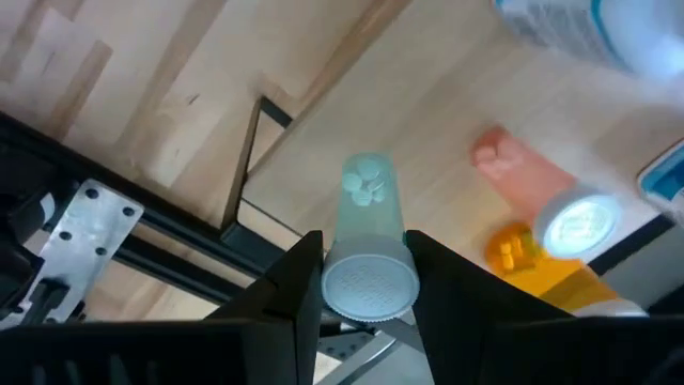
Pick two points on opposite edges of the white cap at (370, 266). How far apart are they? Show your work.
Physical size ≈ 2.3 cm
Endpoints: (370, 235), (370, 321)
Size in pixels = 321 - 235 = 86 px
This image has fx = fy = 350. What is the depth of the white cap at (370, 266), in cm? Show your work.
Depth = focal length × physical size / size in pixels = 350 × 2.3 / 86 = 9.4 cm
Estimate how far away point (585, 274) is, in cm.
17.1
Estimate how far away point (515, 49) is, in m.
0.155
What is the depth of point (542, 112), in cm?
17.4
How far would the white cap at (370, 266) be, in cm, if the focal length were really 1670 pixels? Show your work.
Depth = focal length × physical size / size in pixels = 1670 × 2.3 / 86 = 44.7 cm
